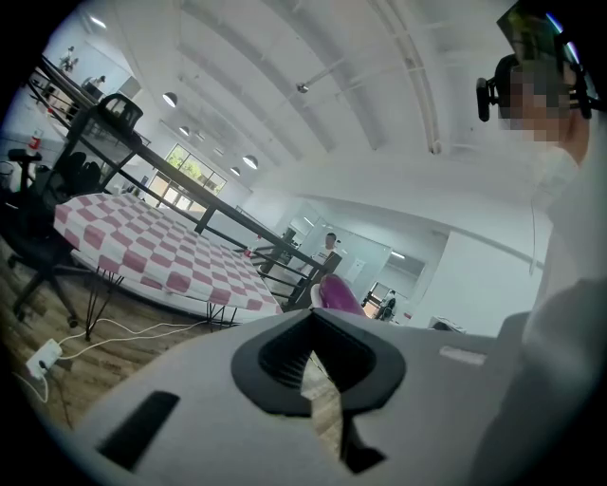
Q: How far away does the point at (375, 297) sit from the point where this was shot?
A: 5.71 m
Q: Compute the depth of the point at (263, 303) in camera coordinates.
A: 0.73 m
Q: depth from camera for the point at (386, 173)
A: 2.30 m
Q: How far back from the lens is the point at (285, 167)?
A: 5.52 m
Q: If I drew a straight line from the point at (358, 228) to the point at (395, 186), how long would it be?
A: 2.62 m
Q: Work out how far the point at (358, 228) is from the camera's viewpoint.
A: 4.62 m
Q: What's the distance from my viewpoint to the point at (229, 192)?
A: 6.13 m
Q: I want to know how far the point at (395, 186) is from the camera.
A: 2.06 m
